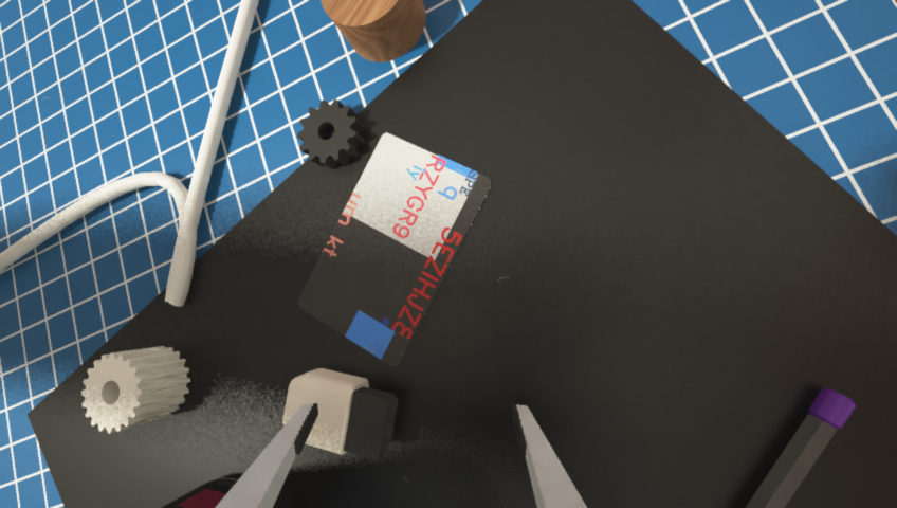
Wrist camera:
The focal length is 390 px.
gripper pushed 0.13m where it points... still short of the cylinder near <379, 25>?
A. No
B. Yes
A
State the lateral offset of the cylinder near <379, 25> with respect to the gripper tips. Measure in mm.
left: 15mm
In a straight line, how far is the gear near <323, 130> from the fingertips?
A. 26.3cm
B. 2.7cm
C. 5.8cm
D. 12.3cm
D
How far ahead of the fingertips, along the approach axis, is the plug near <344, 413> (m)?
0.005m
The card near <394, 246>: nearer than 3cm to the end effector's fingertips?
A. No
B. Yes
A
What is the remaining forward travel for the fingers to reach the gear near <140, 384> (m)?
0.024m
